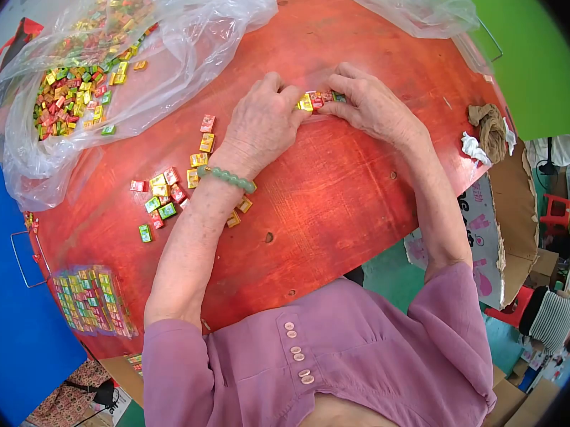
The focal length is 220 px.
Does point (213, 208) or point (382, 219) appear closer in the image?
point (213, 208)

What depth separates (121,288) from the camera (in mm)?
293

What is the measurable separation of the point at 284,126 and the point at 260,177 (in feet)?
0.29

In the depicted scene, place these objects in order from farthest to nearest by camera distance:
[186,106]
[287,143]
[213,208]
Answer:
1. [186,106]
2. [287,143]
3. [213,208]

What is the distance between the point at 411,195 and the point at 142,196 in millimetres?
414

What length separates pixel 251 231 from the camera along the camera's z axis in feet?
0.97

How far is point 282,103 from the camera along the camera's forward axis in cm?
20.9

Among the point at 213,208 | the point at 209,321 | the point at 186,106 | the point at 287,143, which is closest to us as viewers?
the point at 213,208

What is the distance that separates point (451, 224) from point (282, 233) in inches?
9.15

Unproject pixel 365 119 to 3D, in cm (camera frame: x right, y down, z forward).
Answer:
(9.3, -10.7, 22.6)

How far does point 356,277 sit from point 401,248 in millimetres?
604

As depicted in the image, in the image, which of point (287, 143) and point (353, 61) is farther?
point (353, 61)

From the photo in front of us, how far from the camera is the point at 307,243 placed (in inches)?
11.85

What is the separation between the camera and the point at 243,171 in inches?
8.44

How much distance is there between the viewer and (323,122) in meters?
0.29

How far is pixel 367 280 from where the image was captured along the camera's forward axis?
41.79 inches

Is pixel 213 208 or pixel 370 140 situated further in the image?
pixel 370 140

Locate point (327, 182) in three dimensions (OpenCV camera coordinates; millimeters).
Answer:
(58, -42, 296)

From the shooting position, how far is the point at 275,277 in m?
0.30

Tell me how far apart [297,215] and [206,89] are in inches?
9.08

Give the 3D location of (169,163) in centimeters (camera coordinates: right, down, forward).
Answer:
(-16.7, -7.3, 28.4)

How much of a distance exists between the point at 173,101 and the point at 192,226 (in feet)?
0.67

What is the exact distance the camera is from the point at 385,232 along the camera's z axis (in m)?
0.31
